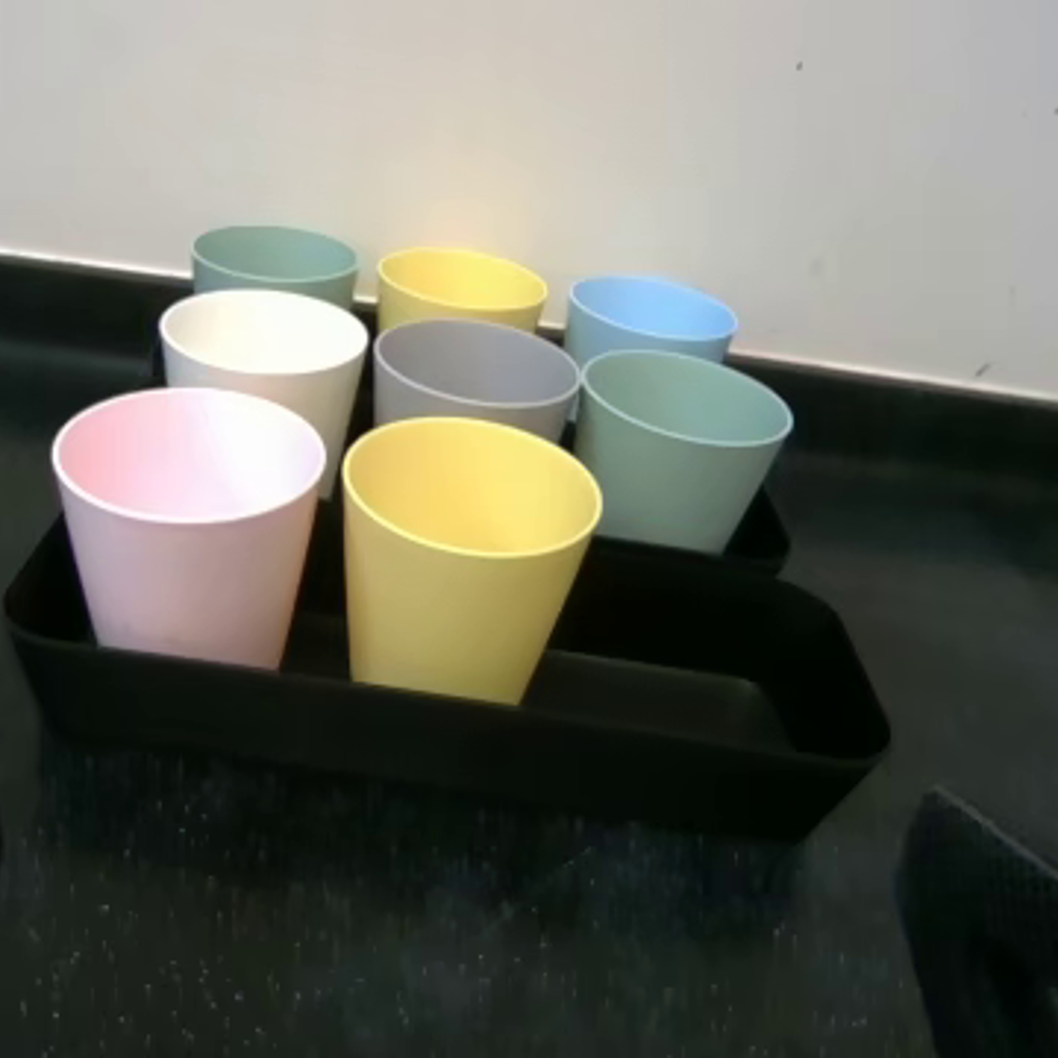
What's the actual width across the pink cup seen at (189, 465)?
Answer: 6.7 cm
